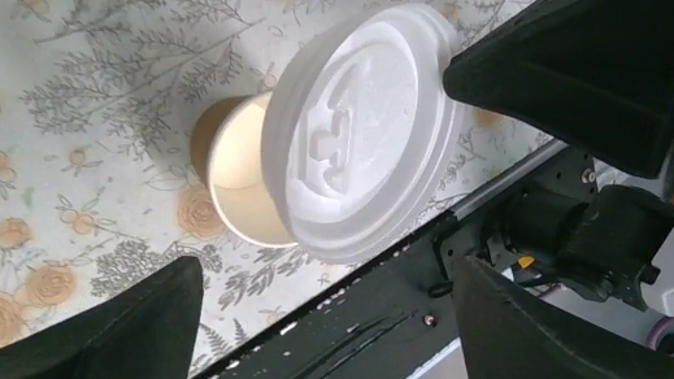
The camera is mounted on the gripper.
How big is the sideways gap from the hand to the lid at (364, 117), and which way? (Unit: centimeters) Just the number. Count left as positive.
-1
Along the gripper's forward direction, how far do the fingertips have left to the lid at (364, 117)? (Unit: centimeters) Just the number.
7
